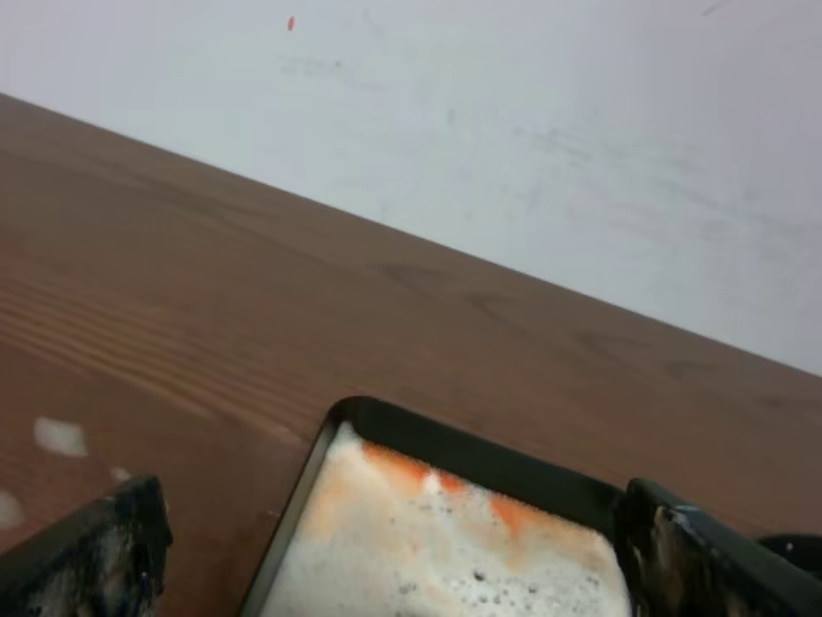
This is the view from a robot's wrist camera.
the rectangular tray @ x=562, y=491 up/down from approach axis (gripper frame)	down: 15.6 cm
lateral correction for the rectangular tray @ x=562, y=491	right
